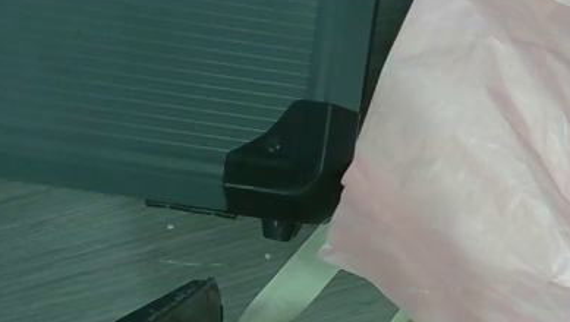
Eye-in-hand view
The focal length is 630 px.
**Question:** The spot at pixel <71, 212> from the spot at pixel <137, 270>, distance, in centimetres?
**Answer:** ~4.8 centimeters.

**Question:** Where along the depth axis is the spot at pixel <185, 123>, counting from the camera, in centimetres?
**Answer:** ~27.1 centimeters.

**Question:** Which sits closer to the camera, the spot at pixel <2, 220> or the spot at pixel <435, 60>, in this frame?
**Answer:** The spot at pixel <435, 60>.

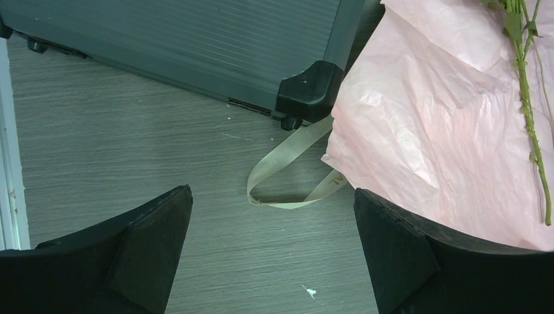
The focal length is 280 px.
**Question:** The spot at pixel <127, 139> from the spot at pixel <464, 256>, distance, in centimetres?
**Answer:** ~34.4 centimeters.

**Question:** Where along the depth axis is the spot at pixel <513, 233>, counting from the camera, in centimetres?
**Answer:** ~33.6 centimeters.

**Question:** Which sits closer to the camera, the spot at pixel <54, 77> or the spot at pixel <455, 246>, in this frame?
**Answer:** The spot at pixel <455, 246>.

